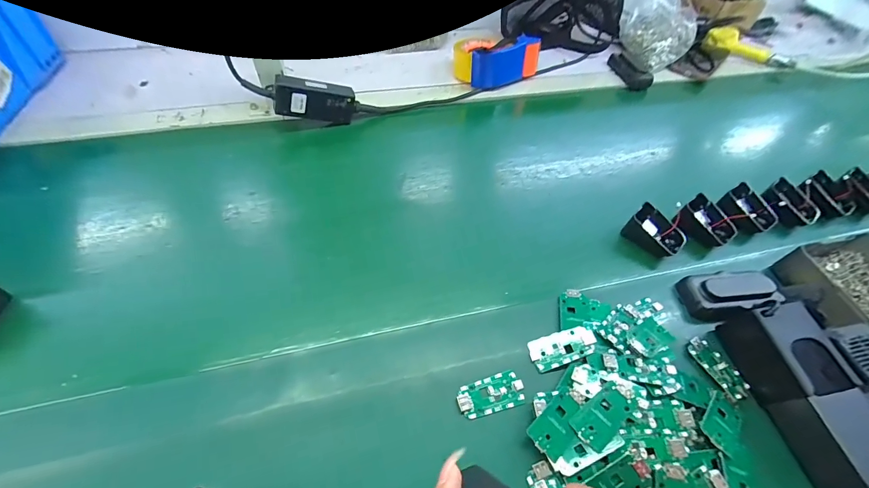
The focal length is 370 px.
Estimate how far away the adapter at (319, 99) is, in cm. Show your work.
Edges: (273, 93), (355, 108)
Actual size ≈ 12.8 cm
Apparent size = √((355 - 273)² + (108 - 93)²) = 83 px
Distance = focal length · actual size / apparent size = 370 · 12.8 / 83 = 57.1 cm
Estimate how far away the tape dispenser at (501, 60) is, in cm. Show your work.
Edges: (452, 65), (538, 60)
Actual size ≈ 15.9 cm
Apparent size = √((538 - 452)² + (65 - 60)²) = 86 px
Distance = focal length · actual size / apparent size = 370 · 15.9 / 86 = 68.4 cm
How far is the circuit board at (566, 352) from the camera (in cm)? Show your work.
Edges: (530, 359), (595, 336)
Actual size ≈ 7.0 cm
Apparent size = √((595 - 530)² + (359 - 336)²) = 69 px
Distance = focal length · actual size / apparent size = 370 · 7.0 / 69 = 37.5 cm
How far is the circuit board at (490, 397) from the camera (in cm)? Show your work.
Edges: (457, 406), (523, 384)
Actual size ≈ 6.6 cm
Apparent size = √((523 - 457)² + (406 - 384)²) = 70 px
Distance = focal length · actual size / apparent size = 370 · 6.6 / 70 = 34.9 cm
